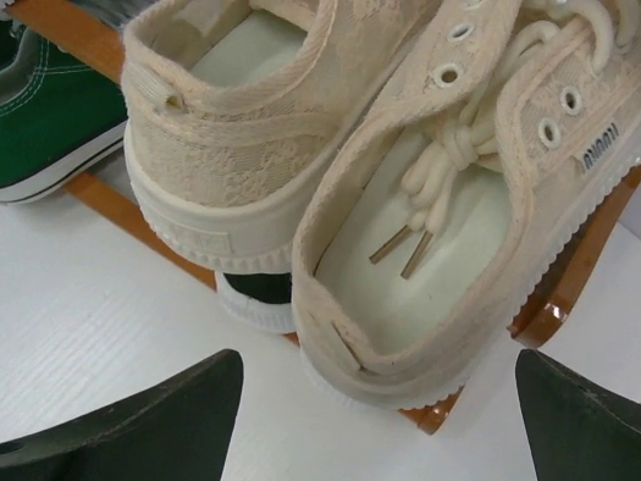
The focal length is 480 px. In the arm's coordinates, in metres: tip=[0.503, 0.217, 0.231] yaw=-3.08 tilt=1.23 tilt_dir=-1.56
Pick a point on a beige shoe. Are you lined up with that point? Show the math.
Beige shoe: at (248, 92)
Spot straight below the gripper: (378, 361)
Gap right in the image ~ -0.044 m
Gap up in the image ~ 0.073 m
Image right, in the arm's axes = (cos(yaw), sin(yaw)) = (cos(-3.08), sin(-3.08)) = (-0.998, -0.062)
Image up, in the arm's axes = (-sin(yaw), cos(yaw)) = (0.062, -0.998)
Move = gap right * image right + gap up * image up = -0.044 * (-0.998, -0.062) + 0.073 * (0.062, -0.998) = (0.048, -0.070) m
New position = tip + move = (0.503, 0.217) + (0.048, -0.070) = (0.551, 0.147) m
Length of the move = sqrt(0.048**2 + (-0.070)**2) = 0.085 m
Lined up (within 0.02 m)? 0.085 >= 0.02, so no
